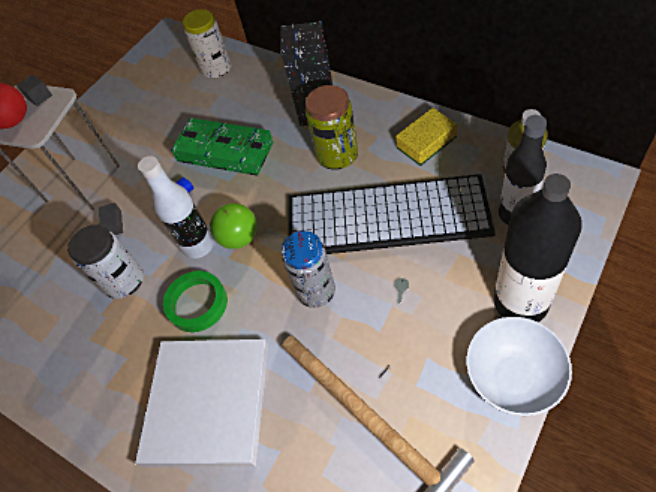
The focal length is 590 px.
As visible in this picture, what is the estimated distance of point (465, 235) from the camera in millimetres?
994

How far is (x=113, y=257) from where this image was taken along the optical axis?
3.131 ft

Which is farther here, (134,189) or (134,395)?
(134,189)

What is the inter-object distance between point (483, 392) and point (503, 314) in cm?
13.6

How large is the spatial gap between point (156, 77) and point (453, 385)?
0.942m

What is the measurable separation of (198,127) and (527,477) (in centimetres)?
124.4

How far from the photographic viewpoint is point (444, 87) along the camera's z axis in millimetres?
1488

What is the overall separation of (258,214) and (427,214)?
1.024 ft

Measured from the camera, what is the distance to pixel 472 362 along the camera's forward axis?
2.823ft

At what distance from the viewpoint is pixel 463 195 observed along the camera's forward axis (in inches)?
40.81

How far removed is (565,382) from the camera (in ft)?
2.680

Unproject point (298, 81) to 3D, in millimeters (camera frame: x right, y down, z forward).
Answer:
(-55, -309, 1092)

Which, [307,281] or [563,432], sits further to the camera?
[563,432]

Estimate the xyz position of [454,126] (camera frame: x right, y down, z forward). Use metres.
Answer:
(0.240, -0.227, 1.093)

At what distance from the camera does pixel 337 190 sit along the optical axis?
1.080 metres

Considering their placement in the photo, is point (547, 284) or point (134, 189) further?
point (134, 189)

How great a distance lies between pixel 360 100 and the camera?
3.973 feet

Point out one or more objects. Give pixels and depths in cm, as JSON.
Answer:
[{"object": "cube", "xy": [35, 90], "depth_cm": 101.2}, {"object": "bottle", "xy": [524, 168], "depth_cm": 87.8}, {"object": "jar", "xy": [105, 260], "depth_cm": 94.6}]
